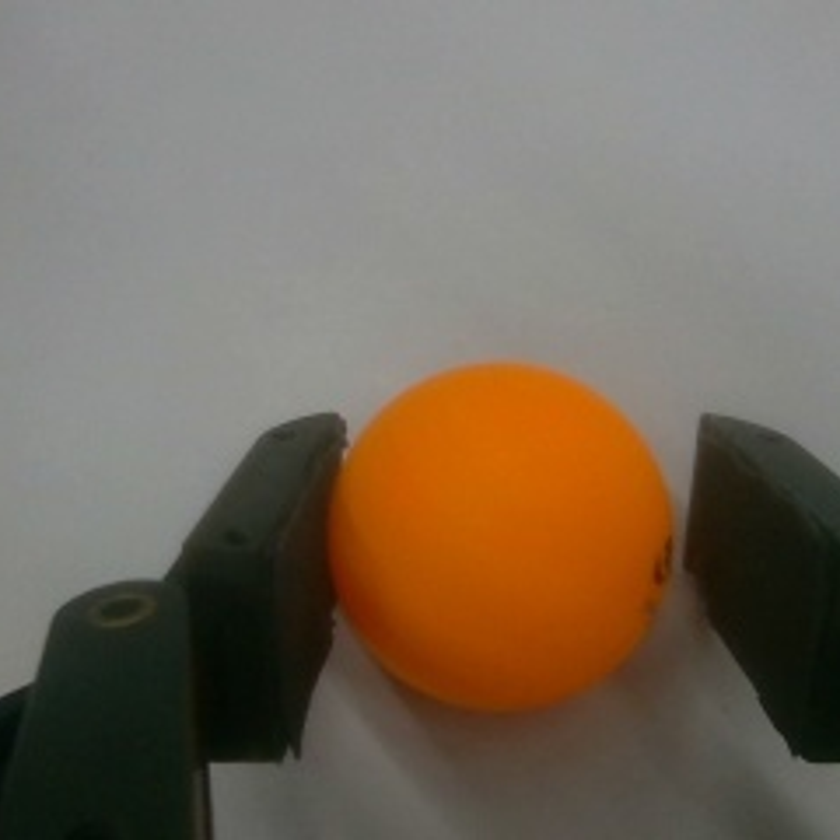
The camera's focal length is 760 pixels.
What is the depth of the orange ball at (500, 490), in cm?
8.6
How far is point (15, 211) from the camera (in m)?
0.151
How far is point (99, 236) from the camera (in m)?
0.147
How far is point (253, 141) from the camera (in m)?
0.158
